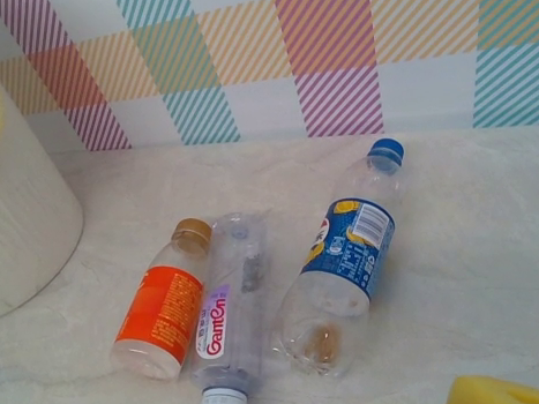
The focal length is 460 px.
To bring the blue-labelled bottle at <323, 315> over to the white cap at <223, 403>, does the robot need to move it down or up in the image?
down

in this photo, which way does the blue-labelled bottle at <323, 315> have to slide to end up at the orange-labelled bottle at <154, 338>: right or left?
left

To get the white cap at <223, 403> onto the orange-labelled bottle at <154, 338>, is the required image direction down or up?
up

